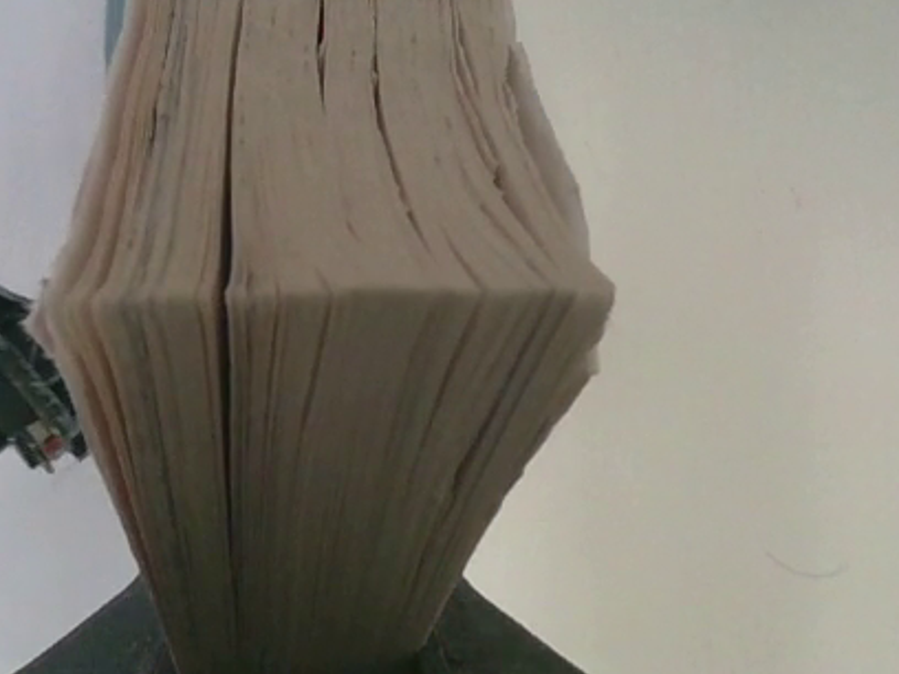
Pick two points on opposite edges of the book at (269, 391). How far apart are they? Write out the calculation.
Real size ≈ 4.1 cm
Endpoints: (37, 329), (528, 461)
Size in pixels = √((528 - 37)² + (461 - 329)²) = 508 px
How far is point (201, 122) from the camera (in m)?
0.077
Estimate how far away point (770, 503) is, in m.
0.271
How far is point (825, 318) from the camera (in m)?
0.247
